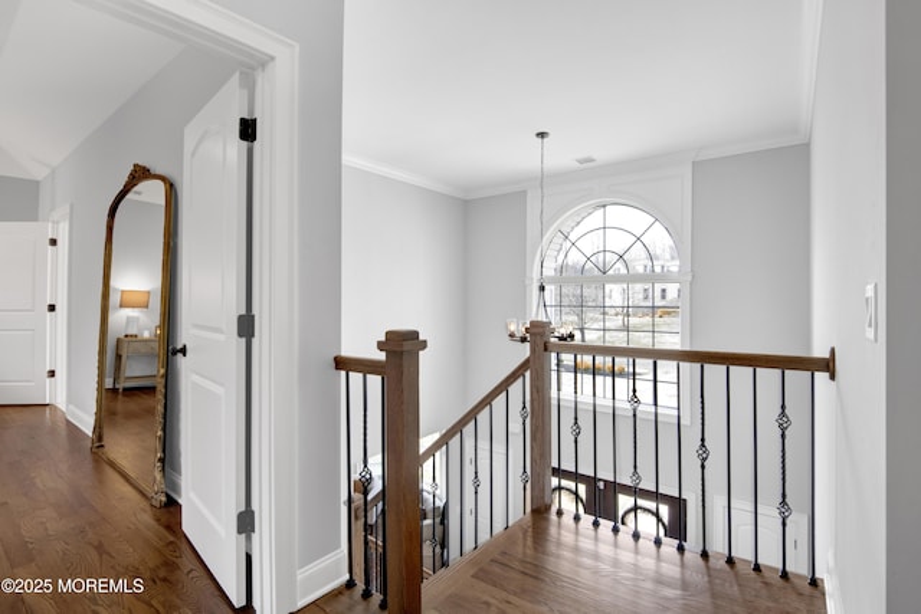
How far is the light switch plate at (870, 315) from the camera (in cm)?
103.8
